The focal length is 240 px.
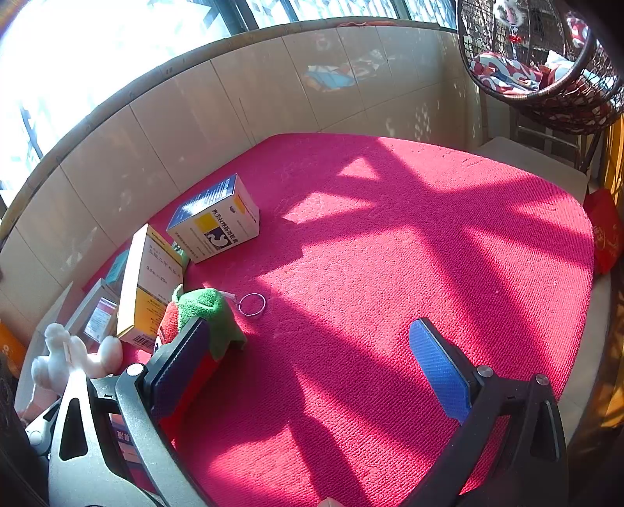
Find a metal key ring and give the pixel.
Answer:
(253,304)

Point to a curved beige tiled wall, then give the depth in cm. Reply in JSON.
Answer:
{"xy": [234, 102], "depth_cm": 43.9}

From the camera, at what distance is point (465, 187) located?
0.543ft

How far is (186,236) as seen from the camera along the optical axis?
0.212 metres

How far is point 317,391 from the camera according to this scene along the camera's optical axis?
109 mm

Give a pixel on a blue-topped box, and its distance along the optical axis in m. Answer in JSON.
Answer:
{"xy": [216, 219], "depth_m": 0.206}

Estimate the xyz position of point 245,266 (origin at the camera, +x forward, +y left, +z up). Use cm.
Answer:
(20.3, 5.5, -0.9)

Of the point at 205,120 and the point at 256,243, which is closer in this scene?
the point at 256,243

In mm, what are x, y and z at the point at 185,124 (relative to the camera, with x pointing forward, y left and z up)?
(403, 258, 275)

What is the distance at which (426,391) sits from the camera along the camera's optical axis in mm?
88

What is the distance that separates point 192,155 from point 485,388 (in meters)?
0.558

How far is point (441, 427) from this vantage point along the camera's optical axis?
7.3cm

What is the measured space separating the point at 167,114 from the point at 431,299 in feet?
1.770

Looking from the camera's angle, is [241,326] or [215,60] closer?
[241,326]

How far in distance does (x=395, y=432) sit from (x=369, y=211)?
0.160 meters

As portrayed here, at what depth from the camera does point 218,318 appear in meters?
0.121

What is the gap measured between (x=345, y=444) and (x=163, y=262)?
195 mm

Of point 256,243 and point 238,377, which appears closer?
point 238,377

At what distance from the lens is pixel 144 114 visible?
1.117ft

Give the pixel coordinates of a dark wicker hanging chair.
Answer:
(545, 77)

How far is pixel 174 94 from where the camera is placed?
1.175 feet
